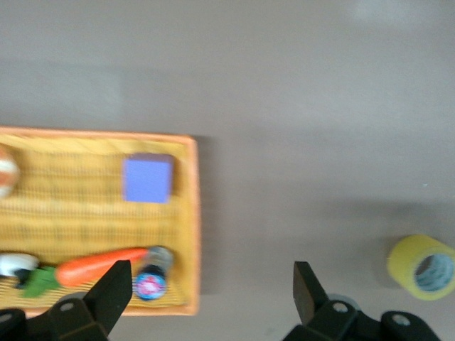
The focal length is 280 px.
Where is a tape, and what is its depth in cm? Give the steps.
Location: (421, 263)
Edge pixels: (421, 234), (421, 299)
Span in pixels = 299 - 234 = 65 px
Actual span: about 11.6 cm
Distance = focal length * actual span / span in pixels = 280 * 11.6 / 65 = 50.0 cm
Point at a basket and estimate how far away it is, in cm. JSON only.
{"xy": [65, 211], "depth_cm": 44.7}
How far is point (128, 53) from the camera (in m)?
0.415
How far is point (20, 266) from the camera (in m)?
0.427
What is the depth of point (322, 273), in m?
0.525
